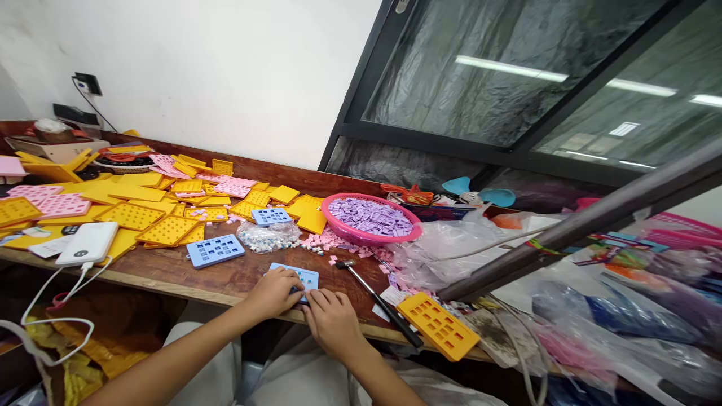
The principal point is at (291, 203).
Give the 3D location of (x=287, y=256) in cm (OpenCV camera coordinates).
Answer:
(-1.3, 20.9, 53.4)

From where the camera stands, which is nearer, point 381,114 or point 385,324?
point 385,324

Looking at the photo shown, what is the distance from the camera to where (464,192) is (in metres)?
0.78

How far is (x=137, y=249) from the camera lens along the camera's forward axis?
465 mm

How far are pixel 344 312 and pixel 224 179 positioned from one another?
2.659ft

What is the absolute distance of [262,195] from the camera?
32.63 inches

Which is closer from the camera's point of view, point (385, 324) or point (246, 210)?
point (385, 324)

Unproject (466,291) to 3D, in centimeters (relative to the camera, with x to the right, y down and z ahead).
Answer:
(43.3, 28.7, 44.0)

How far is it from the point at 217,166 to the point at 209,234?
1.740ft

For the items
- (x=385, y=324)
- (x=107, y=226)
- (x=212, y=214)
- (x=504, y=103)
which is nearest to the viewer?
(x=385, y=324)

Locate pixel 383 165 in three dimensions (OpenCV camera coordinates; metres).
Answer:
(0.479, -0.263, 0.930)

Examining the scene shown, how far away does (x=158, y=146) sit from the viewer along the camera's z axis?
0.89 meters

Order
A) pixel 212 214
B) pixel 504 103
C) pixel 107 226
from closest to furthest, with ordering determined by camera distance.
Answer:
pixel 107 226, pixel 212 214, pixel 504 103

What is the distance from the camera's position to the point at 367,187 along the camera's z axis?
34.11 inches

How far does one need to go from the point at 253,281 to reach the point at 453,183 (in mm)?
997

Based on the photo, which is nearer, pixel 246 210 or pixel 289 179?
pixel 246 210

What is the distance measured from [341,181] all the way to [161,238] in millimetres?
757

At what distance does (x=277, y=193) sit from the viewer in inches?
32.63

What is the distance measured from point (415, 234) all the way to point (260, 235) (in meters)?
0.49

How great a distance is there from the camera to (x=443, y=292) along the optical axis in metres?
0.48

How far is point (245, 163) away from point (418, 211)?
0.82 metres

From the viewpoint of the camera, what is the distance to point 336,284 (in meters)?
0.47

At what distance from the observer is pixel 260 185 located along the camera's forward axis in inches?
35.70
